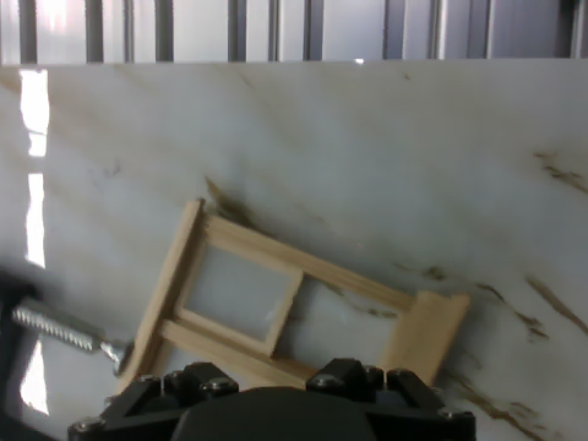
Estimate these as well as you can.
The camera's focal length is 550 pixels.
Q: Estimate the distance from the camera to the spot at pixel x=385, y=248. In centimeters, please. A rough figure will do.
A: 29
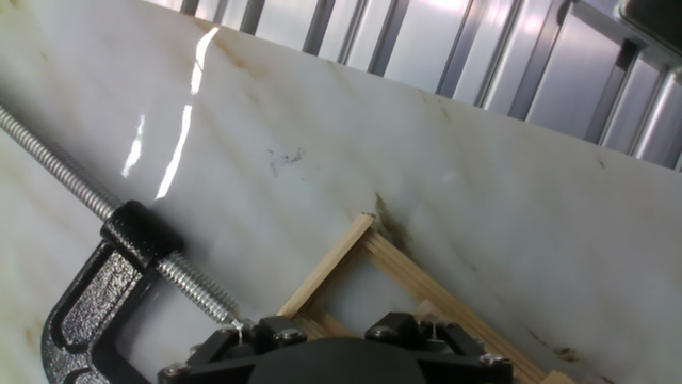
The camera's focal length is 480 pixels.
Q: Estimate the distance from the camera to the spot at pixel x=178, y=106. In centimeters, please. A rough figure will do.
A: 29
